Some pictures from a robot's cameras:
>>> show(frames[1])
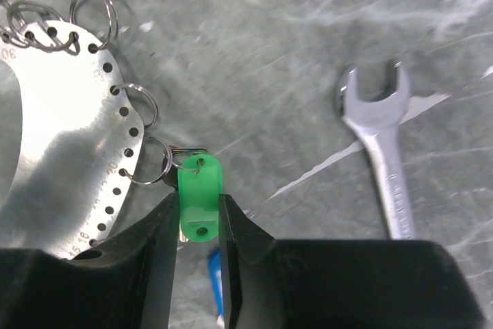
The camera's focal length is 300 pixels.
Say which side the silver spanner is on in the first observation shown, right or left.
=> Right
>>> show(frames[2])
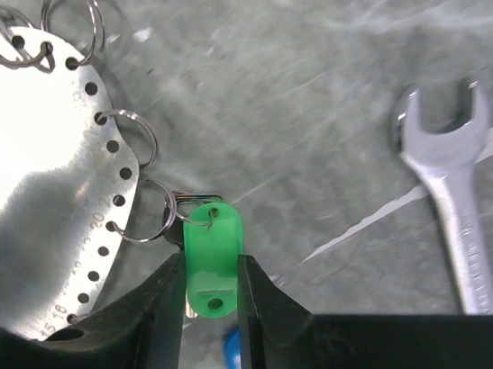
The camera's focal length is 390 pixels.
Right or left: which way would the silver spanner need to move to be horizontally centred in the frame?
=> Left
